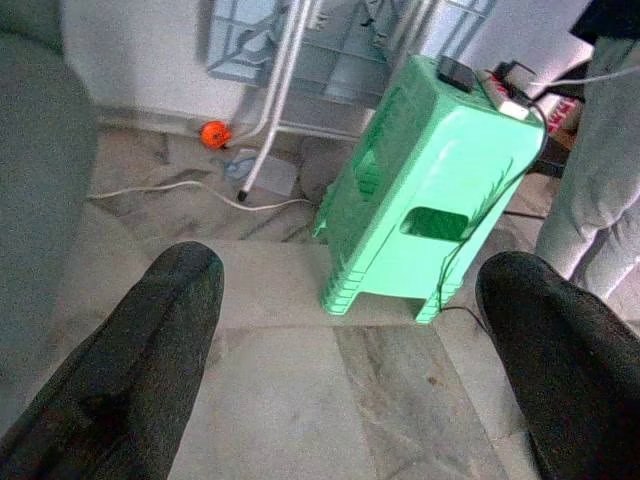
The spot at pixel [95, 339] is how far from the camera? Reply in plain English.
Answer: Maybe 2.6 inches.
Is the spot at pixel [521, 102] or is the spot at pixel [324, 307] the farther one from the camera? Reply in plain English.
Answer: The spot at pixel [324, 307] is farther.
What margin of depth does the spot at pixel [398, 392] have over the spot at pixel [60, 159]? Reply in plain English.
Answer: Just about 13.8 inches.
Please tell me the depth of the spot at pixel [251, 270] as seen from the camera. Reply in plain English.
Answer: 41.0 inches.
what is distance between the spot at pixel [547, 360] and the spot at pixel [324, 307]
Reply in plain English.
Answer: It's about 38.2 inches.
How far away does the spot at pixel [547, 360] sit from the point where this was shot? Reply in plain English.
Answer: That's 2.9 inches.
